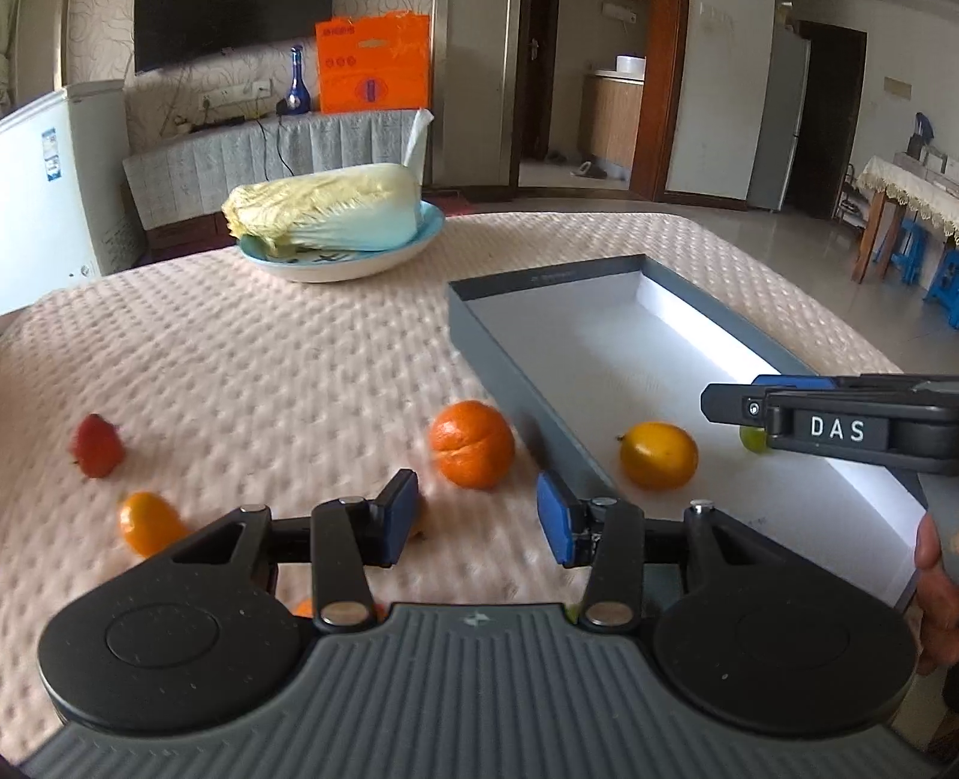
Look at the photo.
From the camera's viewpoint, should the red fruit located at (97, 450) be moved right or left to close the sideways gap to the orange located at (471, 439)?
1: left
2: right
2
When adding a border on one side to centre the red fruit located at (97, 450), which side is left without a border, left or right?
1: right
2: left
1
